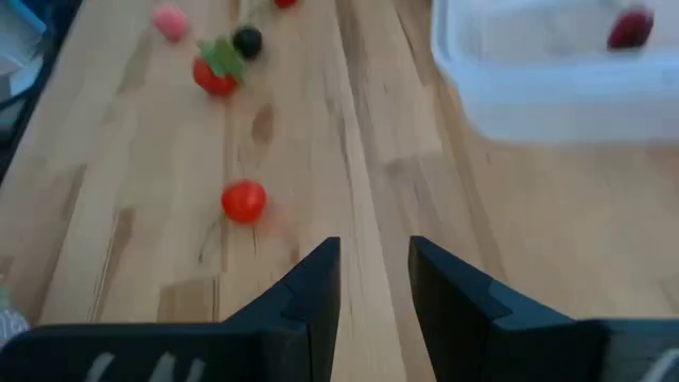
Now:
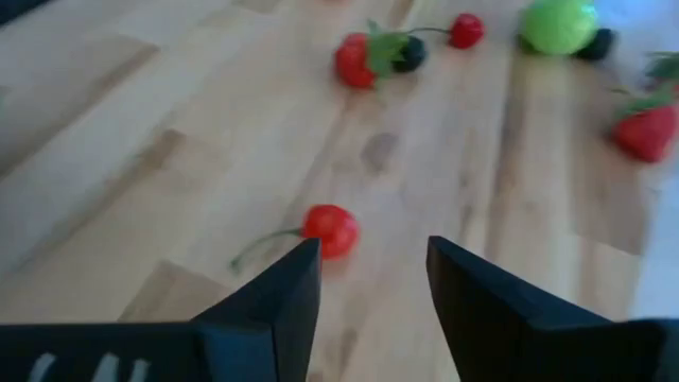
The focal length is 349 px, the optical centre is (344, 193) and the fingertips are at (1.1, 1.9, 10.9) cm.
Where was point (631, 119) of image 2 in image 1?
out of view
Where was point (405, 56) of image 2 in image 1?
[242, 48]
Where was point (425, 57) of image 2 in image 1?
[262, 35]
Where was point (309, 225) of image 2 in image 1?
[228, 205]
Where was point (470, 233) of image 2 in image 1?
[348, 141]
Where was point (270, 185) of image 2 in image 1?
[201, 197]
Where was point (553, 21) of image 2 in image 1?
out of view
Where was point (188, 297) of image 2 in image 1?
[189, 298]
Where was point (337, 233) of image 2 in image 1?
[247, 200]
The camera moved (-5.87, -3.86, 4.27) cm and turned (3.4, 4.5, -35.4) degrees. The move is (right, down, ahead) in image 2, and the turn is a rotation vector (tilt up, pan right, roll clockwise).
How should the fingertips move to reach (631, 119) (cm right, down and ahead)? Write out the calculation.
Match in image 1: out of view, so can't triangulate
Estimated depth ≈ 21.0 cm
Right of the camera ≈ 17.6 cm
Down from the camera ≈ -4.5 cm
Offset = (right, down, depth) - fingertips = (17.6, -4.5, 21.0) - (1.1, 1.9, 10.9) = (16.5, -6.4, 10.1) cm
Is that point where the fingertips would close? no
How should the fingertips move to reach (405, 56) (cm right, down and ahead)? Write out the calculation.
Match in image 1: (242, 48)
Lens distortion: small
Without the rotation = (242, 48) rotated by (-3.4, -4.5, 35.4) degrees = (313, 29)
Disparity in x = 313 - 405 = -92 px
Pixels from centre = 313 - 344 = -31 px
Depth = (focal length × move right - pixels from centre × move ahead) / disparity = (349 × (-5.87) - (-31) × 4.27) / (-92) = (-2048.63 - (-132.37)) / (-92) = -1916.26 / (-92) = 20.8 cm
Right of the camera = (x - centre x) × depth / focal length = (405 - 344) × 20.8 / 349 = 3.6 cm
Down from the camera = (y - centre y) × depth / focal length = (56 - 193) × 20.8 / 349 = -8.2 cm
Offset = (right, down, depth) - fingertips = (3.6, -8.2, 20.8) - (1.1, 1.9, 10.9) = (2.5, -10.1, 9.9) cm
Is that point where the fingertips would close? no
